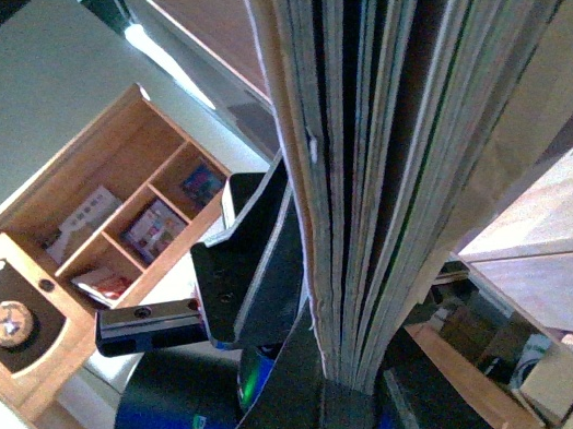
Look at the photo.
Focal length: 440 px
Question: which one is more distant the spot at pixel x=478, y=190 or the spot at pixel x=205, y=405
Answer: The spot at pixel x=205, y=405

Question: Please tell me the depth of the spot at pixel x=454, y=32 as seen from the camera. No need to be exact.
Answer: About 6 cm

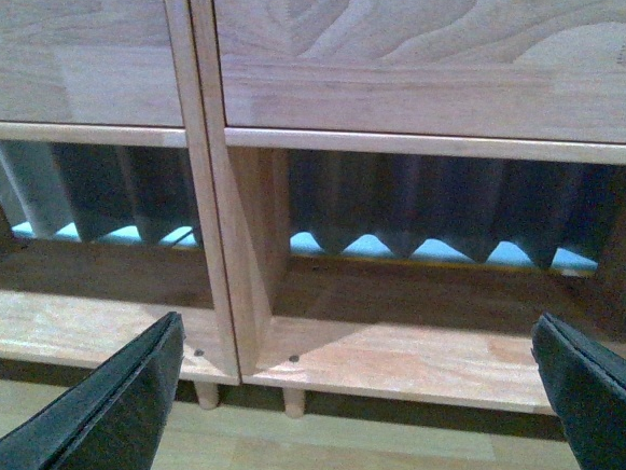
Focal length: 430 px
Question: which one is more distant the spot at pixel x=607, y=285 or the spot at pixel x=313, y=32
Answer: The spot at pixel x=607, y=285

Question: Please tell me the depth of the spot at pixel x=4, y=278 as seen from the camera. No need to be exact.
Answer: About 79 cm

